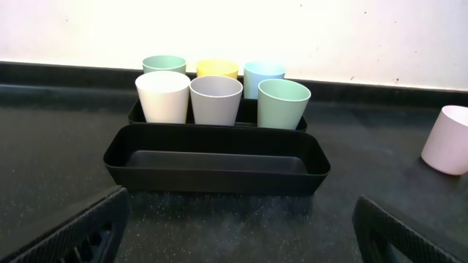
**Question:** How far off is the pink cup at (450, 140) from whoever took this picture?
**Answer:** roughly 33 centimeters

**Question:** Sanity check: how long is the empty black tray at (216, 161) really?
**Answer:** roughly 27 centimeters

